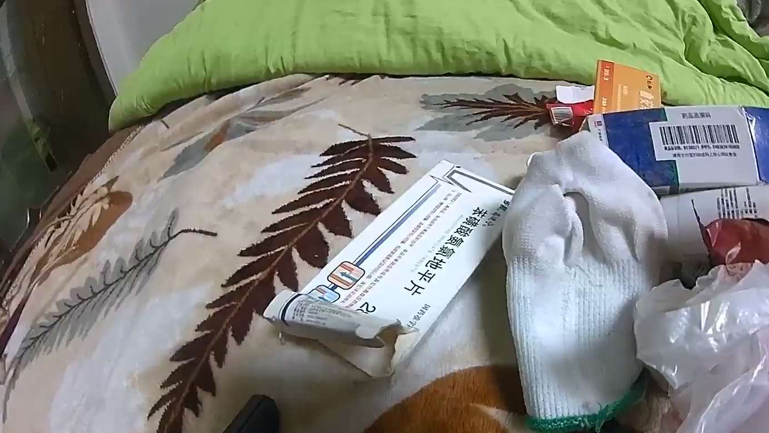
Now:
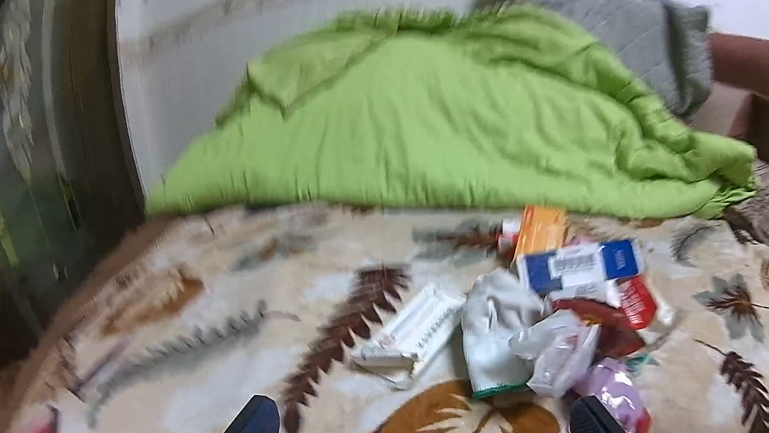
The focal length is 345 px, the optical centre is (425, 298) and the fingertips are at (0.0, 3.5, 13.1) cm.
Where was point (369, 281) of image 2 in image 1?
[343, 163]
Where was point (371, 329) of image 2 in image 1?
[332, 247]
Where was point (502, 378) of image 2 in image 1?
[591, 385]
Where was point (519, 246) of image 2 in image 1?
[597, 107]
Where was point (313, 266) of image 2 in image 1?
[258, 147]
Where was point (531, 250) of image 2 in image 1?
[618, 111]
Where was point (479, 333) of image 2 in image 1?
[544, 271]
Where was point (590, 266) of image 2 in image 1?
[729, 150]
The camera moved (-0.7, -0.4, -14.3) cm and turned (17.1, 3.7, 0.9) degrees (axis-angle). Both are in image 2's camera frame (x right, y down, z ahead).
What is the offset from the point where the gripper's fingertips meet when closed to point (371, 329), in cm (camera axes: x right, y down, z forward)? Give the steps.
Same point in image 1: (332, 247)
Lens distortion: small
Corrected for the turn = (332, 247) rotated by (-17.1, -3.7, -0.9) degrees = (307, 352)
Disparity in x = 307 - 371 = -64 px
Pixels from centre = 307 - 425 = -118 px
Depth = (focal length * move right - pixels from centre * move ahead) / disparity = (345 * (-0.7) - (-118) * (-14.3)) / (-64) = (-241.5 - 1687.4) / (-64) = -1928.9 / (-64) = 30.1 cm
Right of the camera = (x - centre x) * depth / focal length = (371 - 425) * 30.1 / 345 = -4.7 cm
Down from the camera = (y - centre y) * depth / focal length = (329 - 298) * 30.1 / 345 = 2.7 cm
Offset = (right, down, depth) - fingertips = (-4.7, 2.7, 30.1) - (0.0, 3.5, 13.1) = (-4.7, -0.8, 17.0) cm
Is that point where the fingertips would close? no
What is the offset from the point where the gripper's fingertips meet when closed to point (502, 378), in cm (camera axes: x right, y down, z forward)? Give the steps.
Same point in image 1: (591, 385)
Lens distortion: large, but it mostly cancels out here
Corrected for the turn = (591, 385) rotated by (-17.1, -3.7, -0.9) degrees = (586, 500)
Disparity in y = 500 - 378 = 122 px
Pixels from centre = 500 - 298 = 202 px
Depth = (focal length * move down - pixels from centre * move ahead) / disparity = (345 * (-0.4) - 202 * (-14.3)) / 122 = (-138 - (-2888.6)) / 122 = 2750.6 / 122 = 22.5 cm
Right of the camera ~ 5.2 cm
Down from the camera ~ 5.4 cm
Offset = (right, down, depth) - fingertips = (5.2, 5.4, 22.5) - (0.0, 3.5, 13.1) = (5.2, 1.9, 9.4) cm
Is that point where the fingertips would close? no
